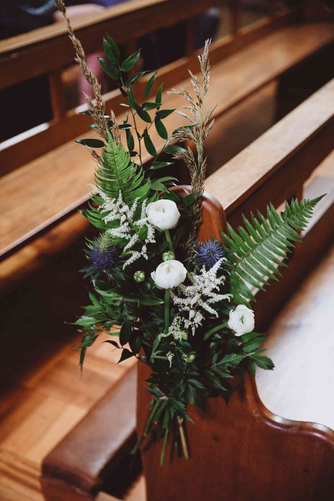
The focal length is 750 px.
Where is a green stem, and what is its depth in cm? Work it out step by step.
Location: (133, 117)
Edges: (118, 63), (142, 165)
Size in pixels = sqrt((142 - 118)^2 + (165 - 63)^2) = 105 px
Actual size: about 14.3 cm
Depth = focal length * actual size / size in pixels = 750 * 14.3 / 105 = 102.1 cm
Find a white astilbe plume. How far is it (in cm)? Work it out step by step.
Location: (127, 223)
Edges: (93, 184), (147, 258)
Size in pixels = sqrt((147 - 93)^2 + (258 - 184)^2) = 92 px
Actual size: about 12.3 cm
Depth = focal length * actual size / size in pixels = 750 * 12.3 / 92 = 100.3 cm
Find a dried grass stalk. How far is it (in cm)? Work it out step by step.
Location: (197, 140)
Edges: (190, 254), (206, 41)
Size in pixels = sqrt((206 - 190)^2 + (254 - 41)^2) = 214 px
Actual size: about 28.0 cm
Depth = focal length * actual size / size in pixels = 750 * 28.0 / 214 = 98.1 cm
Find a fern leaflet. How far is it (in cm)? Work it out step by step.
Location: (264, 246)
Edges: (231, 293), (322, 195)
Size in pixels = sqrt((322 - 231)^2 + (293 - 195)^2) = 134 px
Actual size: about 18.7 cm
Depth = focal length * actual size / size in pixels = 750 * 18.7 / 134 = 104.7 cm
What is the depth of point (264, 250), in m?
1.05
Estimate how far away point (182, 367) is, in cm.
104.9
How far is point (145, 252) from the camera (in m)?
1.04
